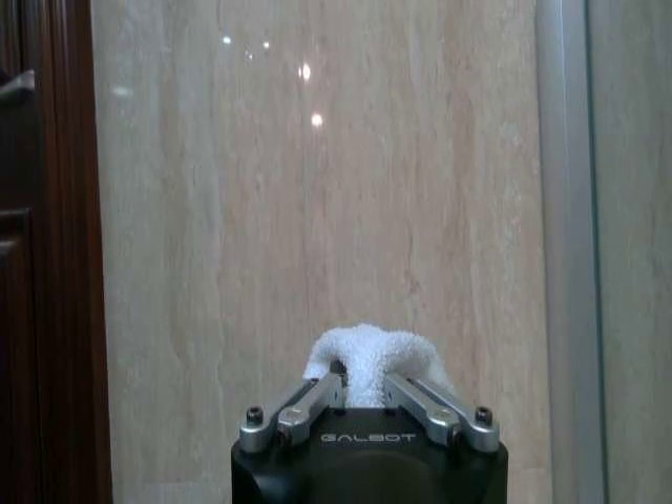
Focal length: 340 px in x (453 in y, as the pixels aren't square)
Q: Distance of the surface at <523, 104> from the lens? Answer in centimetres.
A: about 36.9 centimetres
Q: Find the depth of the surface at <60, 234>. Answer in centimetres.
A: about 38.6 centimetres
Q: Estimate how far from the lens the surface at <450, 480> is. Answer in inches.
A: about 4.4 inches
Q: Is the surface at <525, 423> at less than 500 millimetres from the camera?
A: yep
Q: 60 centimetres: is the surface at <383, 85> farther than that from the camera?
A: nope
